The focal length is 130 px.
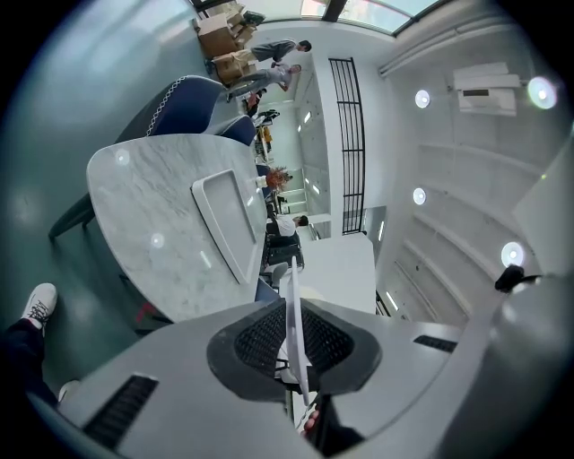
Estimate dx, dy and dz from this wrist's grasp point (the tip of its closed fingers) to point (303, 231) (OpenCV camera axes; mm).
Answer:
(583, -18, 5531)

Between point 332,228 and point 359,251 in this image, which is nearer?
point 359,251

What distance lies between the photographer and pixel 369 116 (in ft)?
9.541

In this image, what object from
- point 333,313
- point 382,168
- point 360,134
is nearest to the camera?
point 333,313

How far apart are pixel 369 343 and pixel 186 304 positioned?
0.298 meters

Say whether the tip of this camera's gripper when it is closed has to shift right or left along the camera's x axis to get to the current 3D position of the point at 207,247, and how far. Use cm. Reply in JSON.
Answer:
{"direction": "left", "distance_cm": 21.9}

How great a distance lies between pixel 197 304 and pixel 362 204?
16.511 ft

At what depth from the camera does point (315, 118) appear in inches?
141.68

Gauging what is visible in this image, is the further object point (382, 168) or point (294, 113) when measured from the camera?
point (294, 113)

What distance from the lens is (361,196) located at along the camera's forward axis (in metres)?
4.203

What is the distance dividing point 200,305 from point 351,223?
16.964 feet

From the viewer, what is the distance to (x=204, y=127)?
0.407m

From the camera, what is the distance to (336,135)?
3.351 m

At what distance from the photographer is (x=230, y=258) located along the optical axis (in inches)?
15.12

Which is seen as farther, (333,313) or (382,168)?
(382,168)

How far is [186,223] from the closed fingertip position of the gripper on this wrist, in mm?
281

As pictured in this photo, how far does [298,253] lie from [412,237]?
14.118 ft

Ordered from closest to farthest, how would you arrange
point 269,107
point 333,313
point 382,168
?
1. point 333,313
2. point 382,168
3. point 269,107

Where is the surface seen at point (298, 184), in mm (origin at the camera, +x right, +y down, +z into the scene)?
(410, -2193, 6158)

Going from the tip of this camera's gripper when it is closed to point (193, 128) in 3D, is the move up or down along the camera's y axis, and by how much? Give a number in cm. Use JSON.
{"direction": "up", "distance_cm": 42.4}

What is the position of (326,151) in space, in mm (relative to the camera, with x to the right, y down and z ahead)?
(1120, -2370, 3656)

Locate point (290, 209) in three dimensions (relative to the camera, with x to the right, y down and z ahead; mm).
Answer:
(32, -988, 6137)

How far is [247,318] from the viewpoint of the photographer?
0.073m

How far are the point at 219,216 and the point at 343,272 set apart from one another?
3.636 m

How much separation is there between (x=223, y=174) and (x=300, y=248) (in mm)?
3376

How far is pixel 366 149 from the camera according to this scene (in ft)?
11.315

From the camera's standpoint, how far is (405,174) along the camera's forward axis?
354.3 cm
